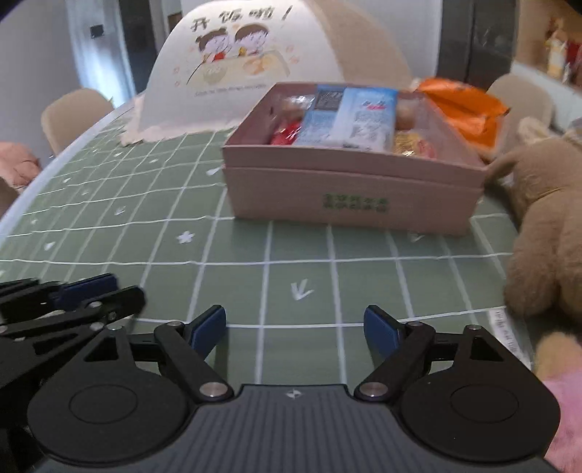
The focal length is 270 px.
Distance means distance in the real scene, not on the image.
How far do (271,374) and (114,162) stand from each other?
375 mm

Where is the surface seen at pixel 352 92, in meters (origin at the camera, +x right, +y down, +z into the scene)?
(0.061, -0.155, 0.241)

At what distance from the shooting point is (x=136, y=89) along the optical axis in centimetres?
249.9

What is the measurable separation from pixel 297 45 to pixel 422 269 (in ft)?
1.195

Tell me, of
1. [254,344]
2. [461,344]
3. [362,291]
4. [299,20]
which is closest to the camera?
[461,344]

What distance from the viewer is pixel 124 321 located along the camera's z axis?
6.28 inches

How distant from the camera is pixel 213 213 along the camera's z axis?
0.760 feet

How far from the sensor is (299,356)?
14.4 cm

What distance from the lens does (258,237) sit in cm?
20.8

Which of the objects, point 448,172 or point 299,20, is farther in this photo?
point 299,20

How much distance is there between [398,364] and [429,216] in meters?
0.155

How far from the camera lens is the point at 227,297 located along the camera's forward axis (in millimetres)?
173

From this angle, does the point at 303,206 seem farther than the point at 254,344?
Yes

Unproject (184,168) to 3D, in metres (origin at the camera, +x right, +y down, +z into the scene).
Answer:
(-0.125, -0.089, 0.289)

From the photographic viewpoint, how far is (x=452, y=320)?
15.0 centimetres

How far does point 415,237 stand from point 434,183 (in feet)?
0.161

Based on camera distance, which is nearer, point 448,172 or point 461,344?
point 461,344

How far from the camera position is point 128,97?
2.385 m

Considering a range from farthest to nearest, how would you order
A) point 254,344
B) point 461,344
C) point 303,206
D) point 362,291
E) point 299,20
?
point 299,20
point 303,206
point 362,291
point 254,344
point 461,344

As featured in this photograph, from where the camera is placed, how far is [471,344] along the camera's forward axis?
0.070 metres

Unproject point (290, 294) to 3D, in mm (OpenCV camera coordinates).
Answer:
(-1, 32, 172)

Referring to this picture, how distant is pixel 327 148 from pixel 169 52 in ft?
1.298

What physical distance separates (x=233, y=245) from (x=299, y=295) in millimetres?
67
